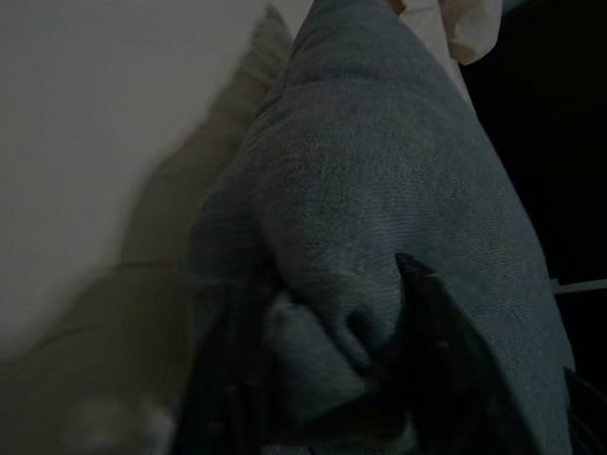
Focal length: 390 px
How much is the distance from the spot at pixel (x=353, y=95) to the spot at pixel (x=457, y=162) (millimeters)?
Roughly 42 millimeters.
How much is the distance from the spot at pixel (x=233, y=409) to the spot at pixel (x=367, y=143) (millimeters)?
Roughly 70 millimeters.
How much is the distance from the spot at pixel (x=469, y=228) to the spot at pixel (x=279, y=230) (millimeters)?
Roughly 62 millimeters.
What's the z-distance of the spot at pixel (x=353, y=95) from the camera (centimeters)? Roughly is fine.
Roughly 13 centimeters.
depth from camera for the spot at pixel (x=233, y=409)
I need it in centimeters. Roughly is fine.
Roughly 7 centimeters.
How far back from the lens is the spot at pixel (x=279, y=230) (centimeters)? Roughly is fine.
Roughly 9 centimeters.
